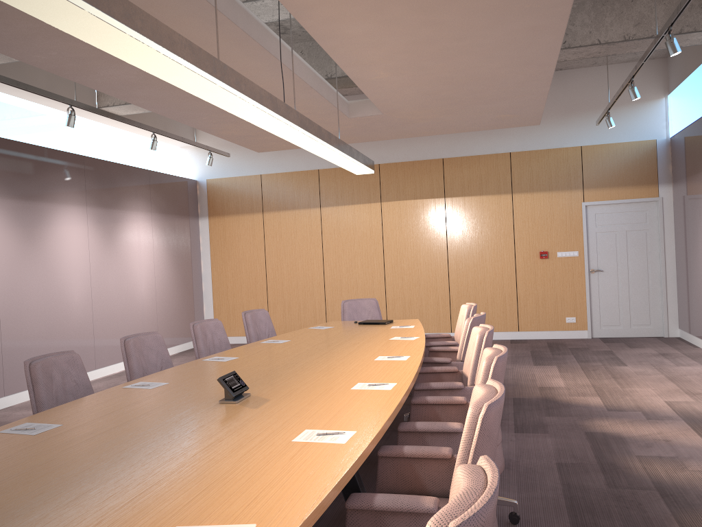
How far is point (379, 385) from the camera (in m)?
3.466
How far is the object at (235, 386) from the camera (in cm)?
330.5
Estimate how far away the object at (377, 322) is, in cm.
661.0
